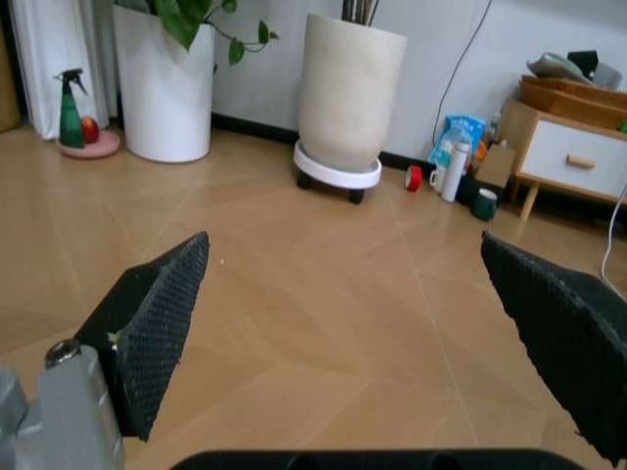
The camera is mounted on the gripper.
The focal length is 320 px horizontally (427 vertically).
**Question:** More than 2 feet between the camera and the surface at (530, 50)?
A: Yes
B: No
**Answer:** A: Yes

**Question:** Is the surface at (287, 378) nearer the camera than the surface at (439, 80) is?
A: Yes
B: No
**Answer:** A: Yes

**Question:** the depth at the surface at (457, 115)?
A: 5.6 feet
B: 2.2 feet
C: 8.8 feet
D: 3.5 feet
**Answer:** A: 5.6 feet

